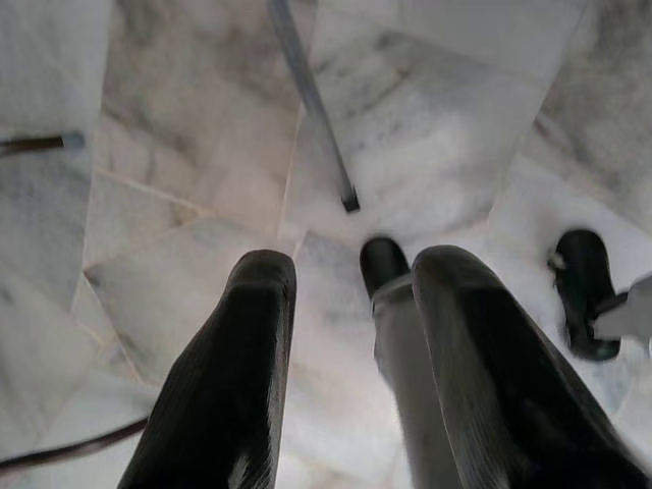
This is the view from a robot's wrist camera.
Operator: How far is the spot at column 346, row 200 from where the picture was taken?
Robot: 0.603 m.
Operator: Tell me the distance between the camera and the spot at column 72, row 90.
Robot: 0.634 m.
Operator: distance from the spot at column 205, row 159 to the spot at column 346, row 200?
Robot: 0.228 m.
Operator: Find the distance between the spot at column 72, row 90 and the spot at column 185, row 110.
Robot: 0.184 m.
